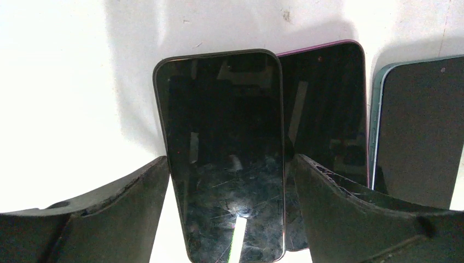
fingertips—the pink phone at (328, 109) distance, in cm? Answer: The gap is 7.0 centimetres.
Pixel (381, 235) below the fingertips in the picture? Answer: Yes.
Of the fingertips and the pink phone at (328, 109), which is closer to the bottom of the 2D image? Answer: The fingertips are closer to the bottom edge than the pink phone at (328, 109).
